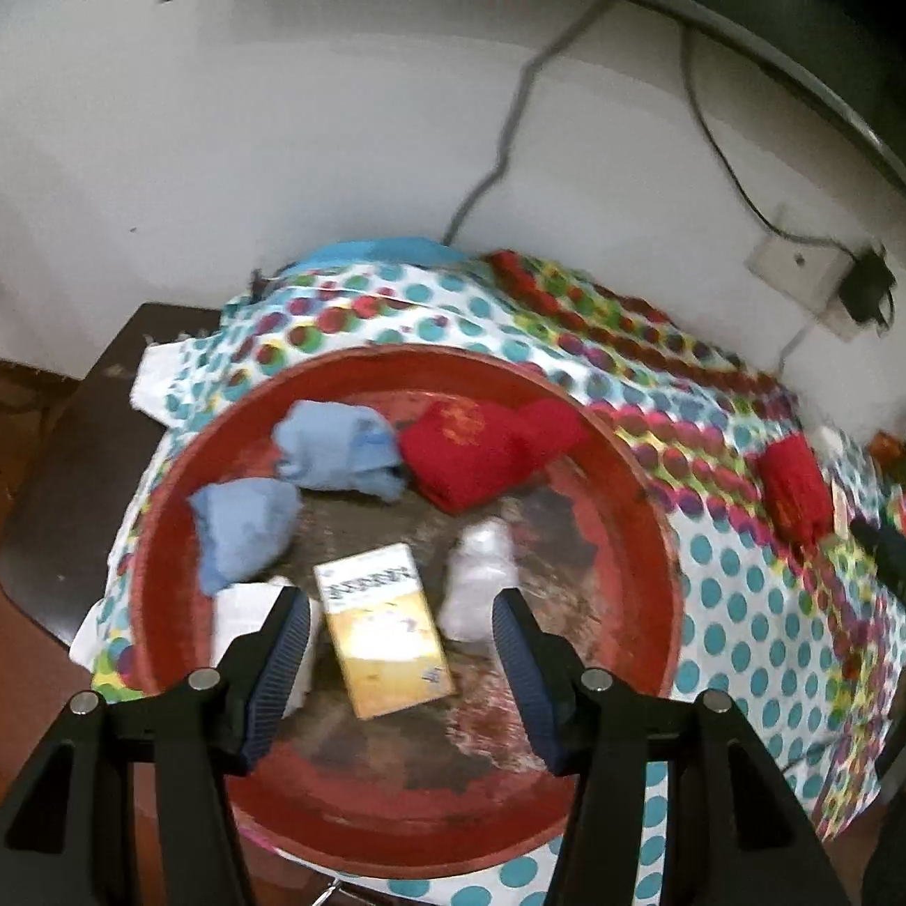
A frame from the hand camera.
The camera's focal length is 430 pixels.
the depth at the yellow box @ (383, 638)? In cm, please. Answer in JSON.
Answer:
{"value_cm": 20.9}
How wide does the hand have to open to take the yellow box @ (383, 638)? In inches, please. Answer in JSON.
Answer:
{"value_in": 2.1}
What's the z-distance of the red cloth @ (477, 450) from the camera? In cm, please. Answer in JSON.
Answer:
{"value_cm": 24.1}
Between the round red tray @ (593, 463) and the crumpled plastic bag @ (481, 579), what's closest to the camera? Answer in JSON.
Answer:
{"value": "crumpled plastic bag"}
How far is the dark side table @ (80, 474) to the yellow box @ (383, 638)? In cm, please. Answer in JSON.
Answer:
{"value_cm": 46.8}
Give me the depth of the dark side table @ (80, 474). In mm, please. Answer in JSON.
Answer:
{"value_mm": 437}
